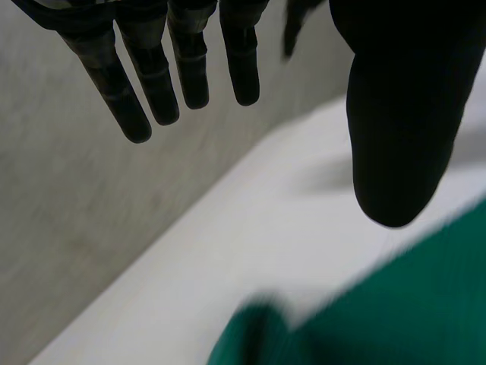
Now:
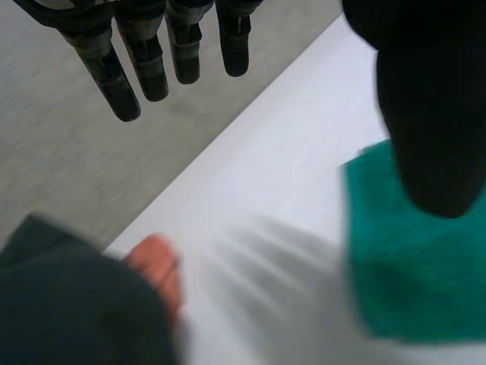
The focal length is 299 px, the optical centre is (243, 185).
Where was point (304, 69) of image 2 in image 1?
[215, 202]
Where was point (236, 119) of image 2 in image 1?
[146, 252]
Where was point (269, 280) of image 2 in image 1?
out of view
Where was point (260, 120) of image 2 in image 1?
[161, 262]
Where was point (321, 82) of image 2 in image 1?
[221, 225]
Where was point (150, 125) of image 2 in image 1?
[37, 267]
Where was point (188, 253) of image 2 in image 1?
out of view
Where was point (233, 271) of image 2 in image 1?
out of view
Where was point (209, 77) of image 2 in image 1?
[116, 209]
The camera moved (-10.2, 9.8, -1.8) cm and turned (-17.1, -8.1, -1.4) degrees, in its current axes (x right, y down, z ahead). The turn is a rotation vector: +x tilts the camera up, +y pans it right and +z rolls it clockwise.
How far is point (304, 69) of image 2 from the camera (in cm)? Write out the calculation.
Match in image 1: (215, 202)
Lens distortion: small
Corrected for the turn = (215, 202) rotated by (17.1, 8.1, 1.4) degrees = (258, 111)
Disparity in x = 258 - 304 = -46 px
Pixels from centre = 258 - 243 = 15 px
Depth = (focal length * move right - pixels from centre * move ahead) / disparity = (299 * (-10.2) - 15 * (-1.8)) / (-46) = (-3049.8 - (-27)) / (-46) = -3022.8 / (-46) = 65.7 cm
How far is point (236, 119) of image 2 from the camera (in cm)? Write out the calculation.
Match in image 1: (146, 252)
Lens distortion: small
Corrected for the turn = (146, 252) rotated by (17.1, 8.1, 1.4) degrees = (192, 159)
Disparity in x = 192 - 236 = -44 px
Pixels from centre = 192 - 243 = -51 px
Depth = (focal length * move right - pixels from centre * move ahead) / disparity = (299 * (-10.2) - (-51) * (-1.8)) / (-44) = (-3049.8 - 91.8) / (-44) = -3141.6 / (-44) = 71.4 cm
